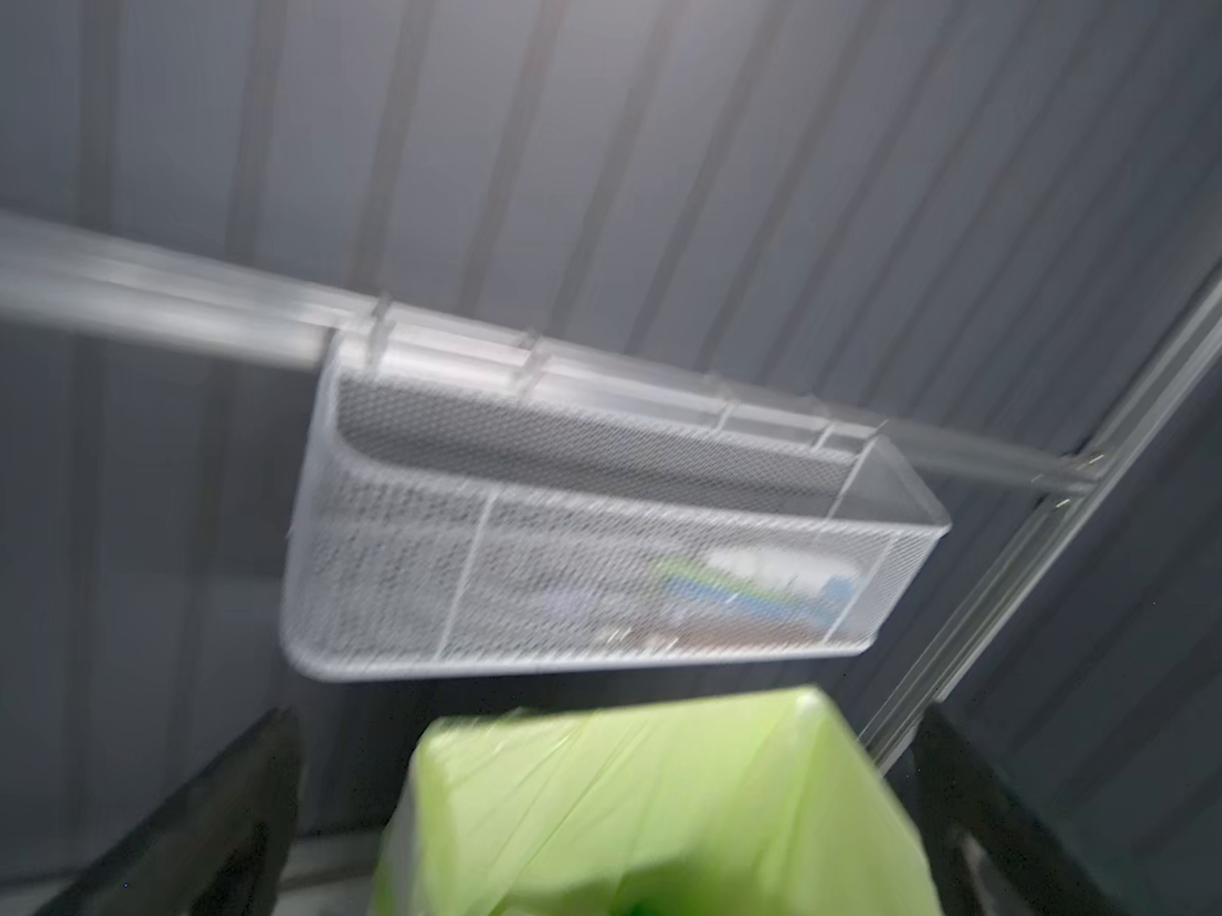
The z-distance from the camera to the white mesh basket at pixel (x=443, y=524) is 26.2 centimetres.
